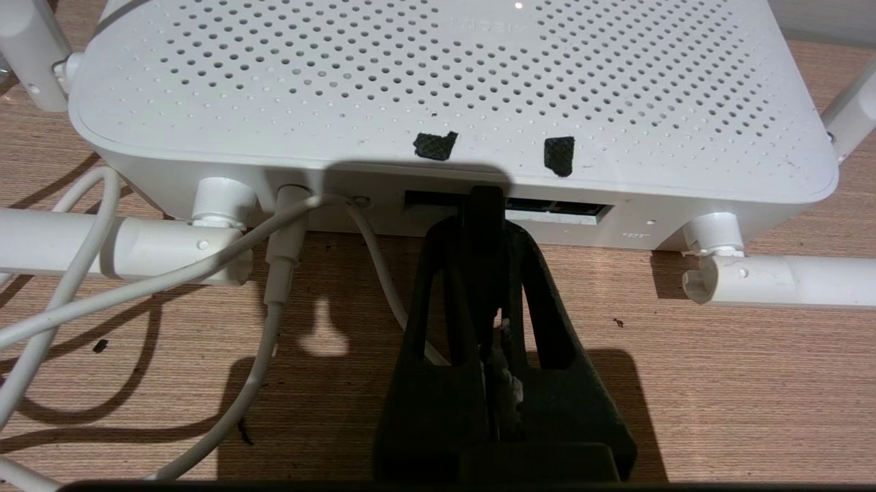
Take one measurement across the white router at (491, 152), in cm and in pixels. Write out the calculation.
Actual size ≈ 21.3 cm
Edge pixels: (97, 152), (849, 152)
Size in pixels = 849 - 97 = 752 px
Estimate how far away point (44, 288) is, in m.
0.117
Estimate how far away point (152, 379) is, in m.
0.111
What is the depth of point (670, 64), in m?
0.127
